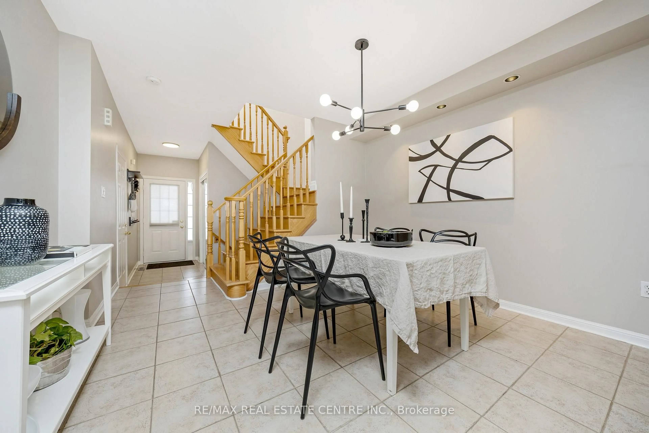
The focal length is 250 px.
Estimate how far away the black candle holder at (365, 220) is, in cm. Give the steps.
Edges: (365, 199), (365, 242)
Real size ≈ 36.2 cm
Size in pixels = 242 - 199 = 43 px
Distance = focal length * real size / size in pixels = 250 * 36.2 / 43 = 210.5 cm
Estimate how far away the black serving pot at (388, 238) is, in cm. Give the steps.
Edges: (369, 237), (412, 237)
Real size ≈ 30.6 cm
Size in pixels = 412 - 369 = 43 px
Distance = focal length * real size / size in pixels = 250 * 30.6 / 43 = 177.9 cm
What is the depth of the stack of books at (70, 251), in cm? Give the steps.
Edges: (47, 252), (89, 250)
Real size ≈ 24.7 cm
Size in pixels = sqrt((89 - 47)^2 + (252 - 250)^2) = 42 px
Distance = focal length * real size / size in pixels = 250 * 24.7 / 42 = 147.0 cm
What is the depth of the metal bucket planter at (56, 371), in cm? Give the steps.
Edges: (73, 347), (35, 390)
Real size ≈ 28.0 cm
Size in pixels = sqrt((73 - 35)^2 + (390 - 347)^2) = 57 px
Distance = focal length * real size / size in pixels = 250 * 28.0 / 57 = 122.8 cm
